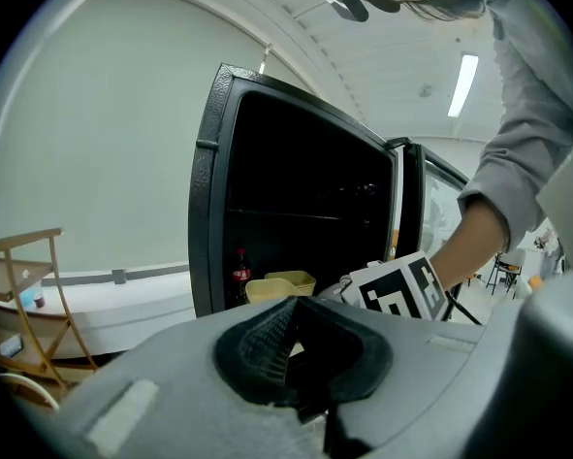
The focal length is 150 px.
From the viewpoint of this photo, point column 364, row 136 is 218 millimeters away.
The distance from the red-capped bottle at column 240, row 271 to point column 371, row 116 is 3430 millimeters.
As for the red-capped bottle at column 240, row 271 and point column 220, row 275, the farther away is the red-capped bottle at column 240, row 271.
